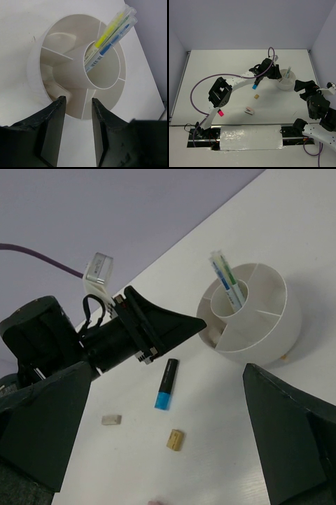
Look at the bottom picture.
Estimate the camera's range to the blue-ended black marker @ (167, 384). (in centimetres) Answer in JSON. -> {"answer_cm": 54.7}
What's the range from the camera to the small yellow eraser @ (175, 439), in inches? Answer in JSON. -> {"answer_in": 19.2}
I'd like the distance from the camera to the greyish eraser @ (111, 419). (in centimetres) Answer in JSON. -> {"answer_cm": 62.2}
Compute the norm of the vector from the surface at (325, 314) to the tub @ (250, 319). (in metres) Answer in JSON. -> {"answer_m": 0.125}
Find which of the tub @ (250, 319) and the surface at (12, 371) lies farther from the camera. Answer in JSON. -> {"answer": "surface at (12, 371)"}
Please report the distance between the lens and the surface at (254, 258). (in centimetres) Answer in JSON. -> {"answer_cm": 54.1}
